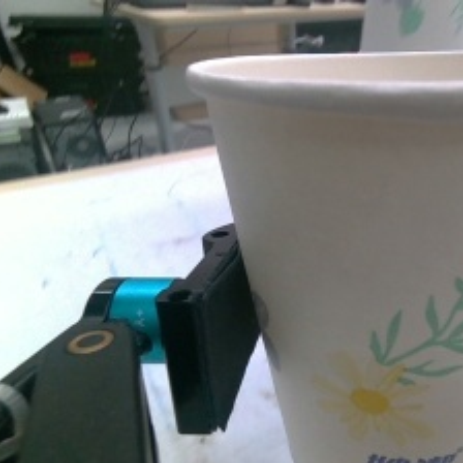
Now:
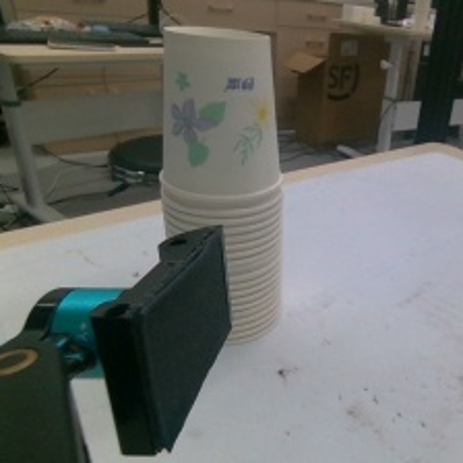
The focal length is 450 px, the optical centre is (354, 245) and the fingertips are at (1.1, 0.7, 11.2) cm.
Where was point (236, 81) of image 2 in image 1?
out of view
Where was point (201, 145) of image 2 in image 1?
[416, 10]
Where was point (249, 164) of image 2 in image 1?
[461, 35]
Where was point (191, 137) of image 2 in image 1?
[405, 1]
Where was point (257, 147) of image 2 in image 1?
out of view
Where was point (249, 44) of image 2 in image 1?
out of view
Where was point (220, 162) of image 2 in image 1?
[433, 30]
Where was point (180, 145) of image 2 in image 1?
[391, 13]
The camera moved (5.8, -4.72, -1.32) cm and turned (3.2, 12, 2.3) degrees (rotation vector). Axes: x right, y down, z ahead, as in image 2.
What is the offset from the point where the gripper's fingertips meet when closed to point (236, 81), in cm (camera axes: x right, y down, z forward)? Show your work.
Match in image 1: out of view, so can't triangulate
Depth ≈ 22.1 cm
Right of the camera = (x − centre x) × depth / focal length = (236 − 354) × 22.1 / 450 = -5.8 cm
Down from the camera = (y − centre y) × depth / focal length = (81 − 245) × 22.1 / 450 = -8.1 cm
From the fingertips = (right, down, depth) − fingertips = (-5.8, -8.1, 22.1) − (1.1, 0.7, 11.2) = (-6.9, -8.8, 10.9) cm
Would the fingertips close on that exact spot? no
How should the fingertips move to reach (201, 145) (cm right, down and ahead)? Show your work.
Match in image 1: (416, 10)
Lens distortion: small
Without the rotation = (416, 10) rotated by (-3.2, -12, -2.3) degrees = (312, 42)
Shift in x = 312 − 201 = 111 px
Pixels from centre = 312 − 354 = -42 px
Depth = (focal length × move right − pixels from centre × move ahead) / shift = (450 × 5.8 − (-42) × (-1.32)) / 111 = (2610 − 55.44) / 111 = 2554.56 / 111 = 23.0 cm
Right of the camera = (x − centre x) × depth / focal length = (201 − 354) × 23.0 / 450 = -7.8 cm
Down from the camera = (y − centre y) × depth / focal length = (145 − 245) × 23.0 / 450 = -5.1 cm
From the fingertips = (right, down, depth) − fingertips = (-7.8, -5.1, 23.0) − (1.1, 0.7, 11.2) = (-8.9, -5.8, 11.8) cm
Would the fingertips close on that exact spot? no
